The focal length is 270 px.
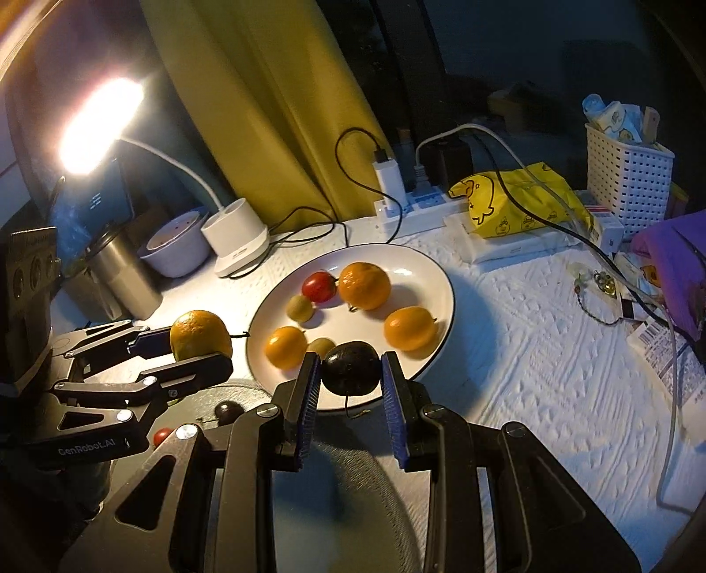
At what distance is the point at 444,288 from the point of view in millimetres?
204

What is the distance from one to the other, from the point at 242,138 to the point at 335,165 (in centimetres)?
13.8

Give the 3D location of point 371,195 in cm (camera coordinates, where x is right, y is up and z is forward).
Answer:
(3.0, 13.0, 36.6)

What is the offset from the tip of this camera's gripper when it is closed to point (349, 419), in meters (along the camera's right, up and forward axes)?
(-0.001, -0.054, 0.043)

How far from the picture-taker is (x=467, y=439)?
0.062m

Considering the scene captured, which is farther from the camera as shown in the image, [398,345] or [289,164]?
[289,164]

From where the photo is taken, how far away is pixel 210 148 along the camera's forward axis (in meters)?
0.342

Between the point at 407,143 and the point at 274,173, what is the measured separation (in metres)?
0.202

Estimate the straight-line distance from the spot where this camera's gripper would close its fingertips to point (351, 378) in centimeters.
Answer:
1.8

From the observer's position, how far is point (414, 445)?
68mm

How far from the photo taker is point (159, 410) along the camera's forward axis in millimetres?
97

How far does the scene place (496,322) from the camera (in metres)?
0.192

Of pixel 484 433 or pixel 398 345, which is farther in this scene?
pixel 398 345

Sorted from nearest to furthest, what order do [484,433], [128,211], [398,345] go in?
[484,433] → [398,345] → [128,211]

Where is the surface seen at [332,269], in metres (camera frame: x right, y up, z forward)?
(-0.018, 0.020, 0.282)

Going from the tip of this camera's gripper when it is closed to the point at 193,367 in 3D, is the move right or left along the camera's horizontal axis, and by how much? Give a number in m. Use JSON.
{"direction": "left", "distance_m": 0.082}

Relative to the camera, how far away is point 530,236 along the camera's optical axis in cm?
21.9

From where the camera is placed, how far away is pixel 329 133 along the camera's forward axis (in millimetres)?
309

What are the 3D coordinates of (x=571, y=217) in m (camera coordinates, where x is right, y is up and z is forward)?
(0.209, 0.068, 0.187)

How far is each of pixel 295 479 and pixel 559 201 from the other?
30.6 cm

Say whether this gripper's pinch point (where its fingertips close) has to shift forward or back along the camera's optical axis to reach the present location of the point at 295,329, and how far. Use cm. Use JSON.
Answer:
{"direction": "forward", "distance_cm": 8.3}

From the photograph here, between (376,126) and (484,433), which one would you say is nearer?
(484,433)

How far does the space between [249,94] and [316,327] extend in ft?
0.957

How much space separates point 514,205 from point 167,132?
47.1cm

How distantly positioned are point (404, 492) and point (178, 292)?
1.445 ft

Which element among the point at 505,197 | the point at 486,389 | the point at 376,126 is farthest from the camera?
the point at 376,126

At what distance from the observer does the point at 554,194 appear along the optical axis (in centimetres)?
17.9
